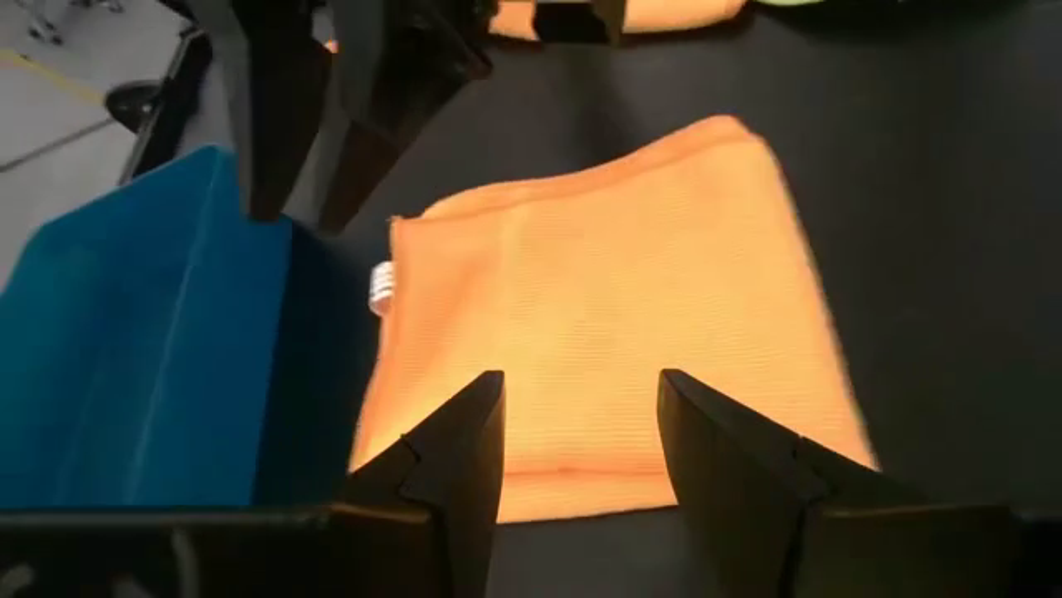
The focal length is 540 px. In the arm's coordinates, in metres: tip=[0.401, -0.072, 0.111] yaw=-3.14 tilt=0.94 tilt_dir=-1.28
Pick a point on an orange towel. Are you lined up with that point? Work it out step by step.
Orange towel: pixel (609, 273)
Where the gripper would land if lowered vertically: (673, 498)
Gap right in the picture ≈ -0.013 m
Gap up in the picture ≈ 0.092 m
Picture right, in the arm's axes = (cos(yaw), sin(yaw)) = (cos(-3.14), sin(-3.14)) = (-1.000, -0.002)
Picture up, in the arm's axes = (-sin(yaw), cos(yaw)) = (0.002, -1.000)
Move = gap right * picture right + gap up * picture up = -0.013 * (-1.000, -0.002) + 0.092 * (0.002, -1.000) = (0.013, -0.092) m
New position = tip + move = (0.401, -0.072) + (0.013, -0.092) = (0.414, -0.164) m
Distance to move = sqrt(0.013^2 + (-0.092)^2) = 0.093 m
Lined up (within 0.02 m)? 0.093 >= 0.02, so no
